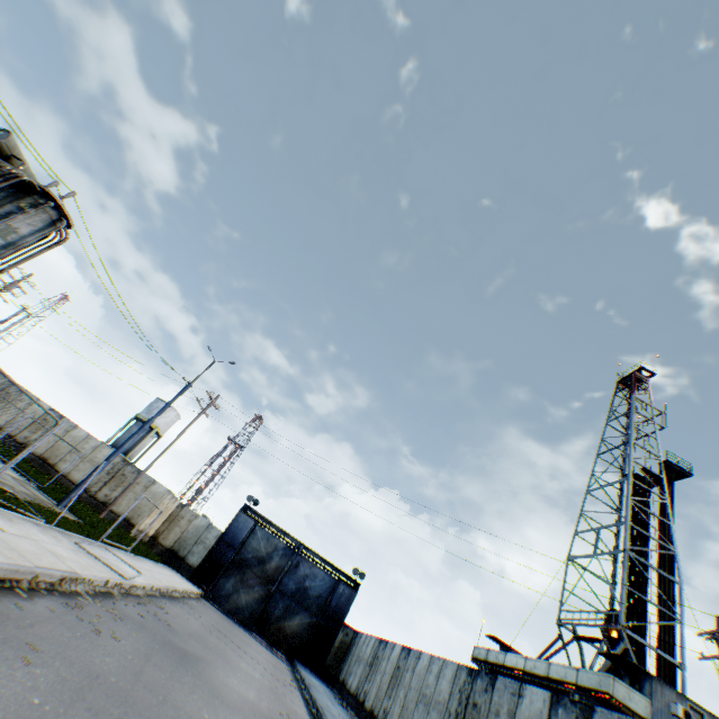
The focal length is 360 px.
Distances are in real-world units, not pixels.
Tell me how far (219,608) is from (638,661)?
28.5m

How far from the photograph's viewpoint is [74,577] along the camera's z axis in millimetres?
7955

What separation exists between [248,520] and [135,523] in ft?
25.5

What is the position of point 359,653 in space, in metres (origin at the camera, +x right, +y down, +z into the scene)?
(-0.01, 18.29, 22.40)

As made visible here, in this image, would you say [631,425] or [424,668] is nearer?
[424,668]

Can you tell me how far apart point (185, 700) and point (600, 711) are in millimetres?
7902

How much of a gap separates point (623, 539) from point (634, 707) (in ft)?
35.6

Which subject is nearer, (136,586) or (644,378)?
(136,586)

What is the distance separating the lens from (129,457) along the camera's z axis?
43286 mm

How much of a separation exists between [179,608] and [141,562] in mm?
4537

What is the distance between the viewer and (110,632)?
691cm

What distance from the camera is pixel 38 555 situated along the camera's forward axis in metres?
7.48

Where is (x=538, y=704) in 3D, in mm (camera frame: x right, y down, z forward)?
(4212, 8149, 8483)

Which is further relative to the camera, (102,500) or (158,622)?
(102,500)

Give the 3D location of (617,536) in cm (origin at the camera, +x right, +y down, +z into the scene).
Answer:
(2166, 1489, 3026)

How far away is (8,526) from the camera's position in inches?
314

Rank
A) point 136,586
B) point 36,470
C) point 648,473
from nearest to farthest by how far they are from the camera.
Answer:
point 136,586 < point 36,470 < point 648,473

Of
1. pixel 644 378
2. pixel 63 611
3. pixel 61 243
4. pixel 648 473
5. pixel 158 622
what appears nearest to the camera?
pixel 63 611

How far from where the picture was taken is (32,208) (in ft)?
33.2

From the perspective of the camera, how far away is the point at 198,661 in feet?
30.1

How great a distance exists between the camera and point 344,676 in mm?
22463

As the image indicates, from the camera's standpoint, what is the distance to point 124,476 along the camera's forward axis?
25413mm

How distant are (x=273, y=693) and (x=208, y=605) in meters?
12.6
